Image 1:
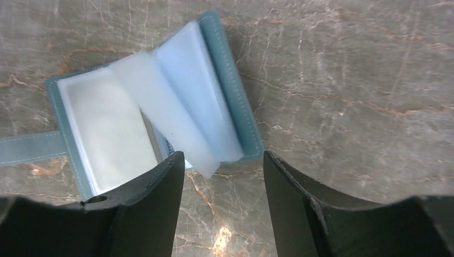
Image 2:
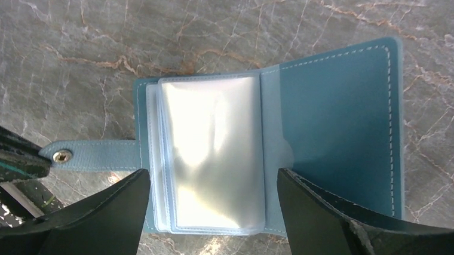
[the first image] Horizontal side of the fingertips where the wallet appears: left
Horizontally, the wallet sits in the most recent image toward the right.
